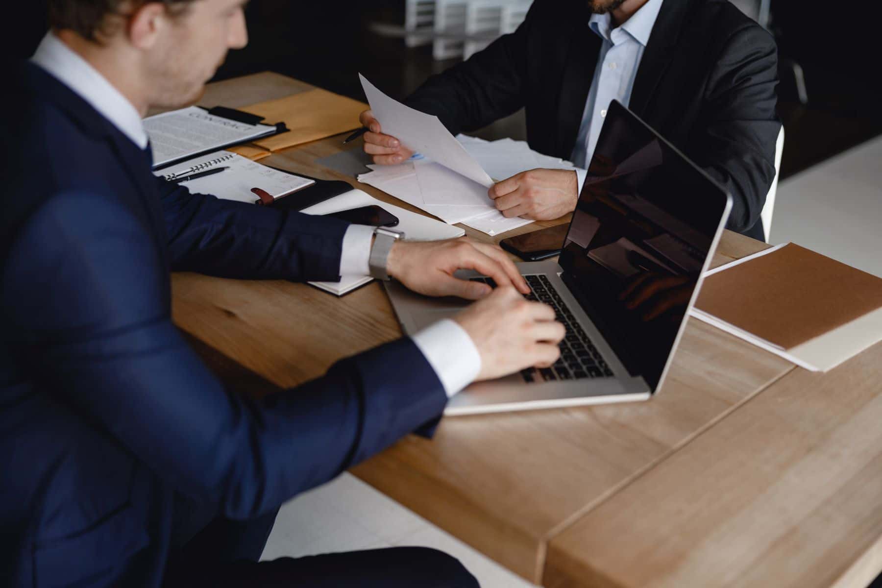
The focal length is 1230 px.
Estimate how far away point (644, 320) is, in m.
1.410
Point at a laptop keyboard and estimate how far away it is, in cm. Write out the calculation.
Location: (573, 342)
Opposite edges: (525, 277), (585, 377)
Size in the image = √((585 - 525)² + (377 - 277)²) = 117 px
Real size ≈ 13.7 cm
Distance from the camera = focal length · real size / size in the image = 1230 · 13.7 / 117 = 144.0 cm
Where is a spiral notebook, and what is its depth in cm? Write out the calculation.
Location: (234, 177)
Opposite edges: (154, 172), (314, 183)
Size in the image = √((314 - 154)² + (183 - 172)²) = 160 px
Real size ≈ 24.1 cm
Distance from the camera = focal length · real size / size in the image = 1230 · 24.1 / 160 = 185.3 cm
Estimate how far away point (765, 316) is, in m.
1.543
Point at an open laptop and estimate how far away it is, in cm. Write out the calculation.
Location: (608, 276)
Opposite edges: (499, 411), (692, 165)
Size in the image = √((692 - 499)² + (411 - 165)²) = 313 px
Real size ≈ 36.4 cm
Distance from the camera = focal length · real size / size in the image = 1230 · 36.4 / 313 = 143.0 cm
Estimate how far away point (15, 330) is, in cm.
121.0
